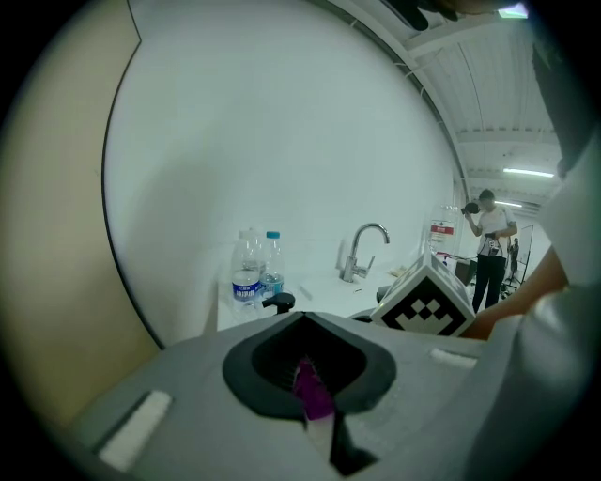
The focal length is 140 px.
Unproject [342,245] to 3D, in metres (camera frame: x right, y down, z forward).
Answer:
(0.181, 0.025, 0.620)

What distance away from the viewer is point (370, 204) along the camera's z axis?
26.24 inches

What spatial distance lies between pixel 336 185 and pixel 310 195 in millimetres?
135

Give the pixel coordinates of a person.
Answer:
(487, 248)

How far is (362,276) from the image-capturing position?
547 mm

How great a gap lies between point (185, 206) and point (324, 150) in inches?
20.48

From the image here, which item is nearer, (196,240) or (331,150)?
(196,240)

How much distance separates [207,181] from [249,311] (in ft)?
1.212

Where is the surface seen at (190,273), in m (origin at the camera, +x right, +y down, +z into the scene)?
(-0.343, 0.104, 0.364)

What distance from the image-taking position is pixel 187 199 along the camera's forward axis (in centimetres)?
33.4

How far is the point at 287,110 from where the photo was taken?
407 millimetres

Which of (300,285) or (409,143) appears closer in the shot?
(300,285)

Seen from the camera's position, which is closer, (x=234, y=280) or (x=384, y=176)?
(x=234, y=280)

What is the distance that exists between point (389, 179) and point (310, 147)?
54.0 centimetres

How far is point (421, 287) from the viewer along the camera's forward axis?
86 mm

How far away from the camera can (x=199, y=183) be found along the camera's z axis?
0.342 m

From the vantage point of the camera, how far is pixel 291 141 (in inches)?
17.24

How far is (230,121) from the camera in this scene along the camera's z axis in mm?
339
